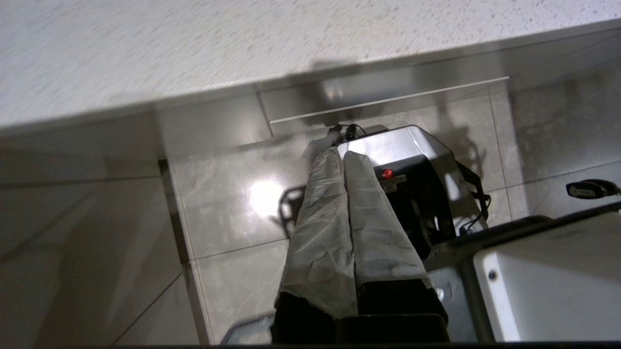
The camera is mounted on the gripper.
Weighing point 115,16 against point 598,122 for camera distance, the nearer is point 115,16.
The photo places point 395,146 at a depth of 88.9cm.
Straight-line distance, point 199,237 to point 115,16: 92.3cm.
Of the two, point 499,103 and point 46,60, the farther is point 499,103.
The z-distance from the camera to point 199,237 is 110.6cm.
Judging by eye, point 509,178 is 114.5cm from the camera.
